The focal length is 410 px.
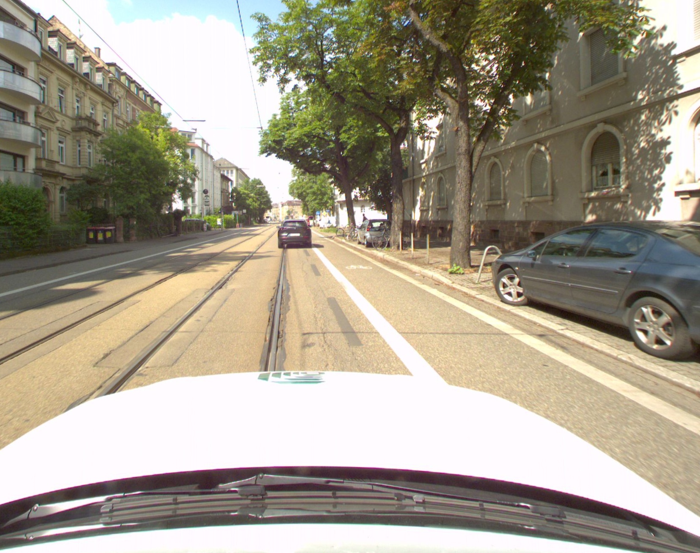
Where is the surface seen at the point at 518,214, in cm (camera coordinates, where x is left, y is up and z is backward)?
(-625, 245, -1683)

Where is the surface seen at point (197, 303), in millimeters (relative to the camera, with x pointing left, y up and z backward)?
(2895, -506, -7530)

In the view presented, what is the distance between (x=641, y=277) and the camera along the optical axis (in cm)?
533

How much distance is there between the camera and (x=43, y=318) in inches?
239

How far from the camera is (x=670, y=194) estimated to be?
10.6 metres

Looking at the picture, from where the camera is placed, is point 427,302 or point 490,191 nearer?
point 427,302

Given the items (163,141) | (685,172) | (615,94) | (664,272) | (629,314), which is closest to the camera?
(664,272)

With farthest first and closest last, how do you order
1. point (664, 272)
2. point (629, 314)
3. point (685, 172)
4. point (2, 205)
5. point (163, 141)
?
1. point (163, 141)
2. point (2, 205)
3. point (685, 172)
4. point (629, 314)
5. point (664, 272)

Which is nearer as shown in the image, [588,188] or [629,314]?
[629,314]

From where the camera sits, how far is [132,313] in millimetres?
6576

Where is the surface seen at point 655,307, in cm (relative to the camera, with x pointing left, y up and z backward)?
(-324, -28, -517)

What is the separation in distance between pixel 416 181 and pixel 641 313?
80.0ft

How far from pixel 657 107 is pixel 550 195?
4.41 m

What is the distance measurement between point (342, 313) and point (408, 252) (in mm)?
11111

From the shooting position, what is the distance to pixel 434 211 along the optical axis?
25.6 m

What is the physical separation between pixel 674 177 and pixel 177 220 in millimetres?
39772

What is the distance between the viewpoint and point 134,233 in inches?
1096

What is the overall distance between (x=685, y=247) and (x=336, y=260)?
1128 centimetres

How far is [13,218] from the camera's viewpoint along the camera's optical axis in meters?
15.0

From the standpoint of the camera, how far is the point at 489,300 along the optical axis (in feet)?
27.3

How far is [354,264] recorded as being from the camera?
1449 centimetres

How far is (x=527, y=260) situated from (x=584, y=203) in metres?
7.51

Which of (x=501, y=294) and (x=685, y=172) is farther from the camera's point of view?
(x=685, y=172)
